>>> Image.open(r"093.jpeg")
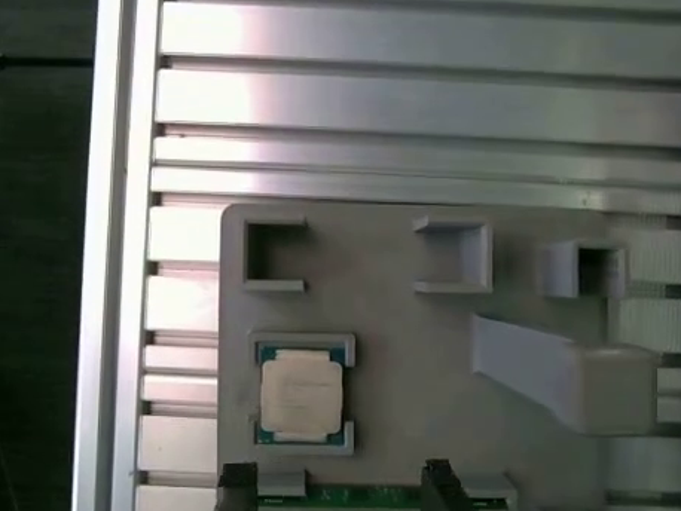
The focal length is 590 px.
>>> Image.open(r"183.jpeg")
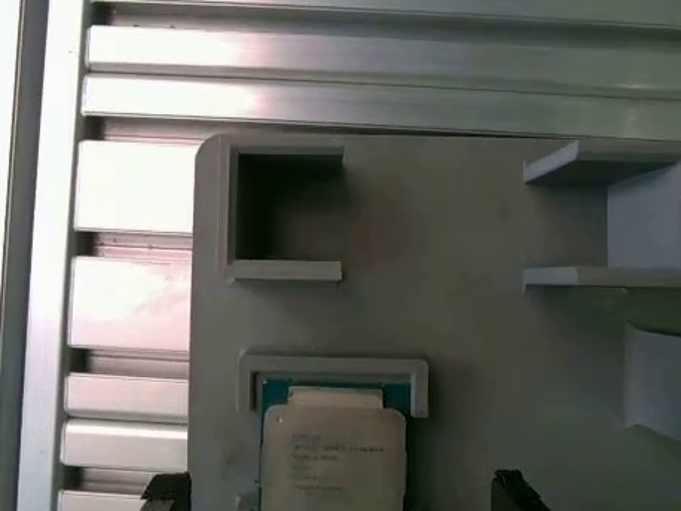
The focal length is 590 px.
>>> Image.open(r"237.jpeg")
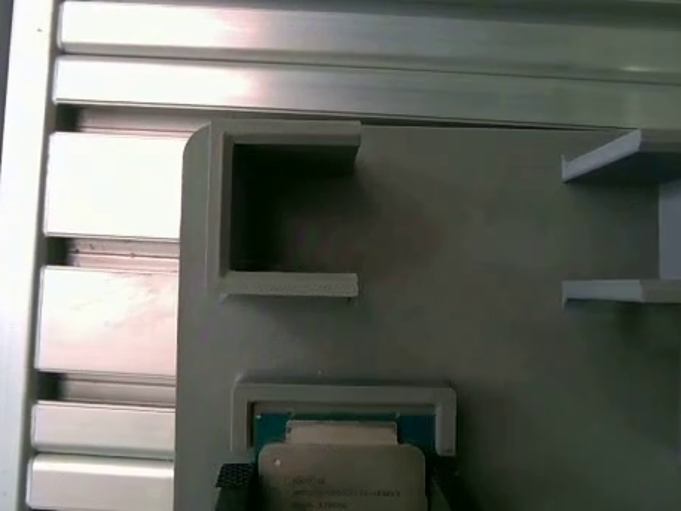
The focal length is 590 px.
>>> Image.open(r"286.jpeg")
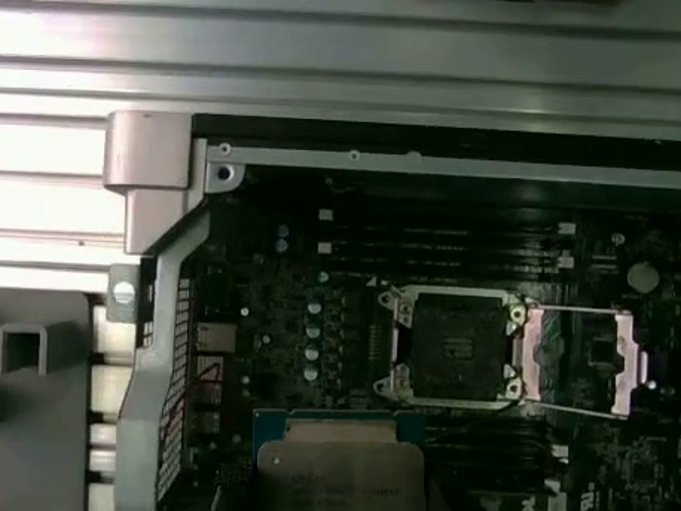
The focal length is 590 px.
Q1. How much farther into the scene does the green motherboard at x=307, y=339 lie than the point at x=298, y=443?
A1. 223 mm

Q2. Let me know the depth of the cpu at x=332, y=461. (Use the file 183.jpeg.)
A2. 175 mm

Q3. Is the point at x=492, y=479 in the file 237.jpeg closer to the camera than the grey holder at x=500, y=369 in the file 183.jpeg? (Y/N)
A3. Y

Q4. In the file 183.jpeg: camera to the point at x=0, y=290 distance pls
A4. 194 mm

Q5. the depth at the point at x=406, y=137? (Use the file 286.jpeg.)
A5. 229 mm

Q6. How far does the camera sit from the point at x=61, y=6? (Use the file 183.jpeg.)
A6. 198 mm

